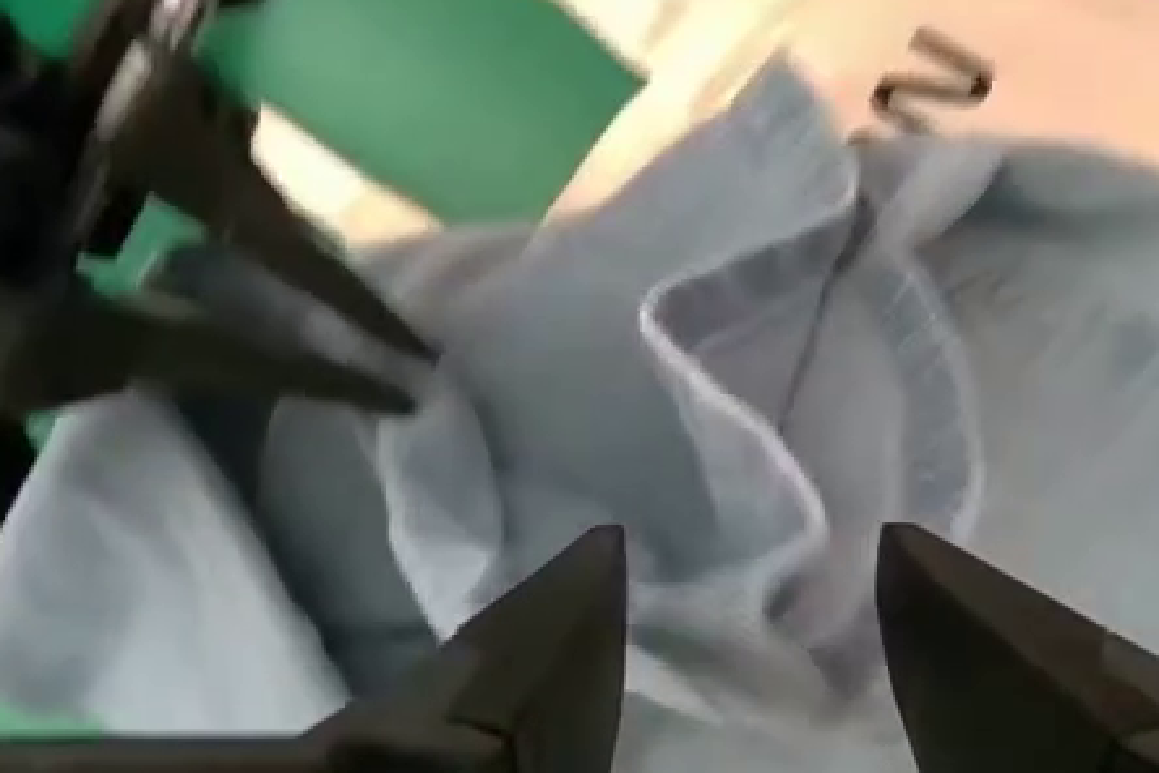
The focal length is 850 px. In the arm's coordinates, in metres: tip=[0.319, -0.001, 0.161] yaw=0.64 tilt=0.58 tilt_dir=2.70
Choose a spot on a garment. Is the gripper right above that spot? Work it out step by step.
Garment: pixel (742, 520)
Spot straight below the gripper: (852, 565)
Error right in the image ≈ -0.026 m
Error up in the image ≈ 0.012 m
Image right, in the arm's axes = (cos(yaw), sin(yaw)) = (cos(0.64), sin(0.64)) = (0.802, 0.597)
Image up, in the arm's axes = (-sin(yaw), cos(yaw)) = (-0.597, 0.802)
Move = error right × image right + error up × image up = -0.026 × (0.802, 0.597) + 0.012 × (-0.597, 0.802) = (-0.028, -0.006) m
Target = tip + move = (0.319, -0.001) + (-0.028, -0.006) = (0.291, -0.007) m
Length of the move = √((-0.028)² + (-0.006)²) = 0.029 m
Lined up (within 0.02 m)? 0.029 ≥ 0.02, so no
